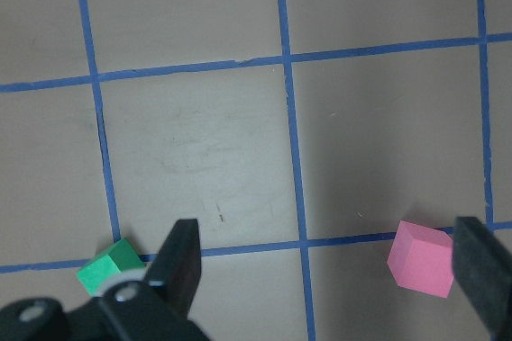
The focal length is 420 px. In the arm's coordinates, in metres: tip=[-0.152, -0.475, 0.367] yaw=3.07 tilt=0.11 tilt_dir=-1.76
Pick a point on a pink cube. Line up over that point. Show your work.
Pink cube: pixel (421, 253)
Spot straight below the gripper: (308, 128)
Offset right in the image ≈ 0.123 m
Offset up in the image ≈ -0.135 m
Image right, in the arm's axes = (cos(yaw), sin(yaw)) = (cos(3.07), sin(3.07)) = (-0.997, 0.072)
Image up, in the arm's axes = (-sin(yaw), cos(yaw)) = (-0.072, -0.997)
Move = offset right * image right + offset up * image up = 0.123 * (-0.997, 0.072) + (-0.135) * (-0.072, -0.997) = (-0.113, 0.143) m
Target = tip + move = (-0.152, -0.475) + (-0.113, 0.143) = (-0.265, -0.332) m
Distance to move = sqrt((-0.113)^2 + 0.143^2) = 0.182 m
Lined up to begin with (within 0.02 m)? 0.182 >= 0.02, so no
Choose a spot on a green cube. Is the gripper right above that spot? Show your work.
Green cube: pixel (119, 257)
Spot straight below the gripper: (308, 128)
Offset right in the image ≈ -0.230 m
Offset up in the image ≈ -0.153 m
Image right, in the arm's axes = (cos(yaw), sin(yaw)) = (cos(3.07), sin(3.07)) = (-0.997, 0.072)
Image up, in the arm's axes = (-sin(yaw), cos(yaw)) = (-0.072, -0.997)
Move = offset right * image right + offset up * image up = -0.230 * (-0.997, 0.072) + (-0.153) * (-0.072, -0.997) = (0.240, 0.136) m
Target = tip + move = (-0.152, -0.475) + (0.240, 0.136) = (0.088, -0.339) m
Distance to move = sqrt(0.240^2 + 0.136^2) = 0.276 m
Lined up (within 0.02 m)? 0.276 >= 0.02, so no
